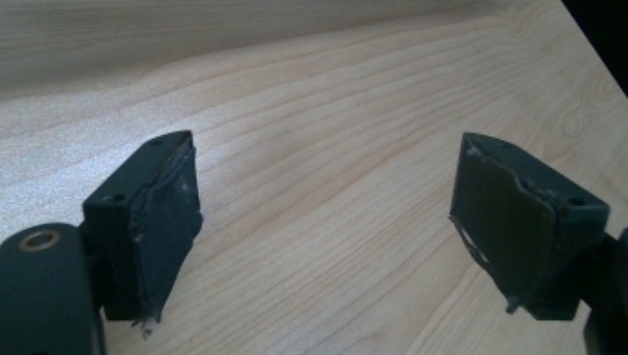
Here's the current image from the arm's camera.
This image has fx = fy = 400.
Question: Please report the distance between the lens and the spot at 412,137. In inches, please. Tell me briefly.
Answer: The spot at 412,137 lies at roughly 8.4 inches from the camera.

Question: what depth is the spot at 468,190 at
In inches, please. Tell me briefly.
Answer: The spot at 468,190 is at a depth of 4.0 inches.

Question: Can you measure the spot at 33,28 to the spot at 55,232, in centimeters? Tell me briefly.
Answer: The distance of the spot at 33,28 from the spot at 55,232 is about 8.9 centimeters.

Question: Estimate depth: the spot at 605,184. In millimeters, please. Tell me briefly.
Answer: Seen from the camera, the spot at 605,184 lies at a depth of 340 millimeters.

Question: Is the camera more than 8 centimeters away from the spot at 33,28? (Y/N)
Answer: Y

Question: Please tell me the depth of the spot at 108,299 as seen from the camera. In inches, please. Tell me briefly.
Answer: The estimated depth of the spot at 108,299 from the camera is 2.9 inches.

